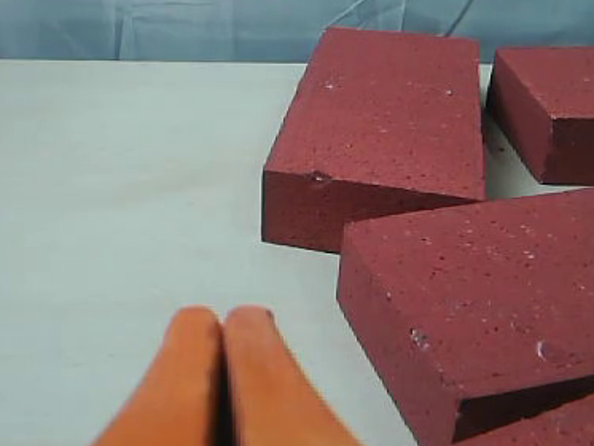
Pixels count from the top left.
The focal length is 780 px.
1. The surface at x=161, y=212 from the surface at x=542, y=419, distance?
10.5 inches
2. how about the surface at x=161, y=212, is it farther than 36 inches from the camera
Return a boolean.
false
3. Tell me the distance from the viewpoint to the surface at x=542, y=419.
11.3 inches
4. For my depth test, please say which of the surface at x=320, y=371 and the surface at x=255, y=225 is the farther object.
the surface at x=255, y=225
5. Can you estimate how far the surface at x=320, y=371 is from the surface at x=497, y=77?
12.5 inches
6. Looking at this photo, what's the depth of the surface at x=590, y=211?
16.5 inches
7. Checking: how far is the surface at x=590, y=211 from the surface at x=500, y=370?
5.4 inches
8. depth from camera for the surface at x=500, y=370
12.6 inches
